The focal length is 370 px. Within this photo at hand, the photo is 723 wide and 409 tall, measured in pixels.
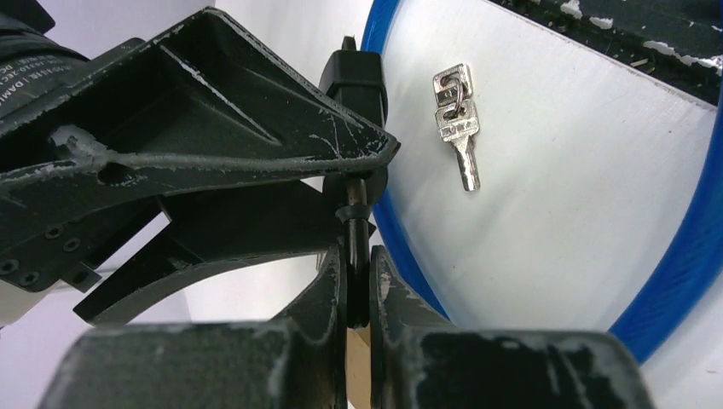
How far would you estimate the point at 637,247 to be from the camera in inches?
4.67

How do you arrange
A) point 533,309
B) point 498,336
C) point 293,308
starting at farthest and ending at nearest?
point 533,309 → point 293,308 → point 498,336

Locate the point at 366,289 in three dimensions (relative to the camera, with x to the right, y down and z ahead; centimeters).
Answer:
(0.0, 2.2, 9.7)

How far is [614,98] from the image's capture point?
0.398 ft

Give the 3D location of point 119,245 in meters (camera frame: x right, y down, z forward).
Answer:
(-0.103, 0.017, 0.152)

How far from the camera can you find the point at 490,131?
0.527 ft

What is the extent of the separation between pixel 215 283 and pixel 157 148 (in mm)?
536

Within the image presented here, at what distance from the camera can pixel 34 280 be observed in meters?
0.122

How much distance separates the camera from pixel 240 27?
12.5cm

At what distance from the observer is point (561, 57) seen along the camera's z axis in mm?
134

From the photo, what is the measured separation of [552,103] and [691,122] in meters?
0.043

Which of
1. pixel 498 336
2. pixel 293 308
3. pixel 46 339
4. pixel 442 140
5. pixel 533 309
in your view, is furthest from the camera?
pixel 46 339

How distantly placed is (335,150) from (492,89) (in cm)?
8.2

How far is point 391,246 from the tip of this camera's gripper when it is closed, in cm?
5.8

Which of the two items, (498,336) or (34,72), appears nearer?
(498,336)

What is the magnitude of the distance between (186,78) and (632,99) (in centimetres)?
14.4

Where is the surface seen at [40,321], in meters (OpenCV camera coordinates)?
(-0.597, 0.211, 0.667)

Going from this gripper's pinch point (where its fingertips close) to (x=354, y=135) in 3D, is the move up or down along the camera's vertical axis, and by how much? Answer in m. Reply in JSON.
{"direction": "up", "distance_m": 0.042}

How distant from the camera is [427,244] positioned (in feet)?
0.645

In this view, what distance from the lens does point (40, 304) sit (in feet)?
2.263

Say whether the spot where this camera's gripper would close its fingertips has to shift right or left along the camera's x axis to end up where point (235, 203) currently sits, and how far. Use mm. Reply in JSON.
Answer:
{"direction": "left", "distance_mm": 59}

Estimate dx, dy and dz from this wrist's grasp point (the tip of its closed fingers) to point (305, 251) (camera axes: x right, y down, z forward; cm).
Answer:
(-2.5, 0.2, 1.4)

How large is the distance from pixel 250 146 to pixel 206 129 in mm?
16

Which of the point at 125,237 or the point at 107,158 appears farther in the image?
the point at 125,237

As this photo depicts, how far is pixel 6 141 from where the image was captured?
0.091 metres

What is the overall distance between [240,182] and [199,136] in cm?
2.0
